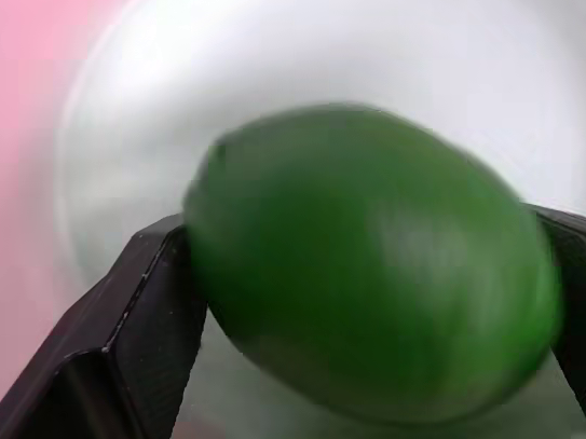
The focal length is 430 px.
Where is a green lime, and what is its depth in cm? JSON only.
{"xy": [370, 265], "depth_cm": 6.3}
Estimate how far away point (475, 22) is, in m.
0.129
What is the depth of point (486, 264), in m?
0.064
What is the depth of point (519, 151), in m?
0.114
